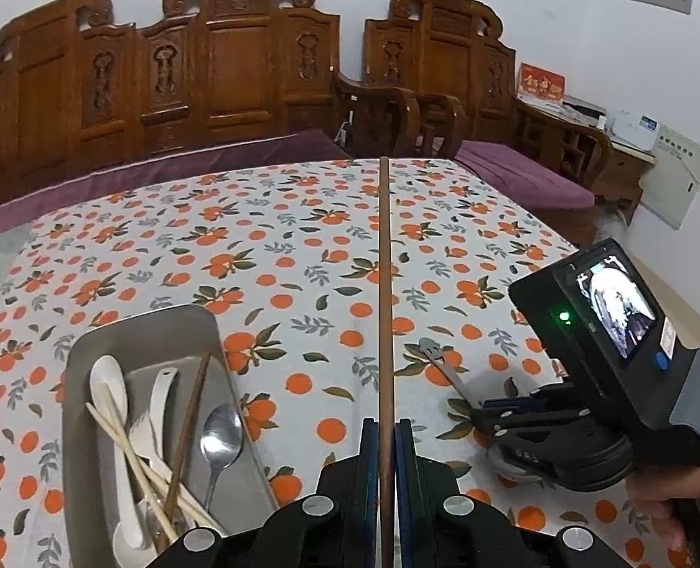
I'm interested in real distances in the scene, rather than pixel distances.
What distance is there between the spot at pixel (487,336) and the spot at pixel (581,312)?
~0.218 metres
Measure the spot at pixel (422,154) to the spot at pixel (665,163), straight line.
~1.277 metres
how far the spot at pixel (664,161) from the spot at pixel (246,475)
~1.964 metres
